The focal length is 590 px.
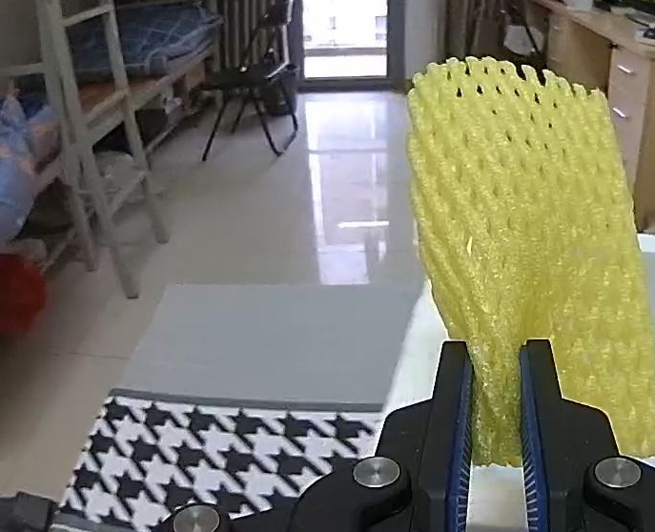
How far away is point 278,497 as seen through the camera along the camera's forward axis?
1.156 feet

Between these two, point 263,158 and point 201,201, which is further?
point 263,158

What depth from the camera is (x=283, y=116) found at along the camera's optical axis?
3.408 metres

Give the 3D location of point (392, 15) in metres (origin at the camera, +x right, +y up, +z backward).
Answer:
(0.371, 1.642, -3.622)

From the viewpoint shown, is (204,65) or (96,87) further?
(204,65)

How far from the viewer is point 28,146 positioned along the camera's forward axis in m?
1.395

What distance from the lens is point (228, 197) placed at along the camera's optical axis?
2539 mm

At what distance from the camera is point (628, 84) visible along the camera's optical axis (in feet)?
5.694

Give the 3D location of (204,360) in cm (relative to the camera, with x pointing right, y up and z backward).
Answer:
(-10.3, -7.7, -47.2)

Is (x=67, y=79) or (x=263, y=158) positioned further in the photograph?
(x=263, y=158)

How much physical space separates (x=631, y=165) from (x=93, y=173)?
5.774ft

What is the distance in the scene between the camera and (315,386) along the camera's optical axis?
0.437 metres

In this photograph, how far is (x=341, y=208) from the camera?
2.372 metres

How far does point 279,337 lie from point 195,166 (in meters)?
2.528

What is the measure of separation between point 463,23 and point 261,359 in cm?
345.4

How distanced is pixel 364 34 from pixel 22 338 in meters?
2.962

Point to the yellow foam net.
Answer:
[527, 249]

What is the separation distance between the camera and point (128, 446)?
39.5cm
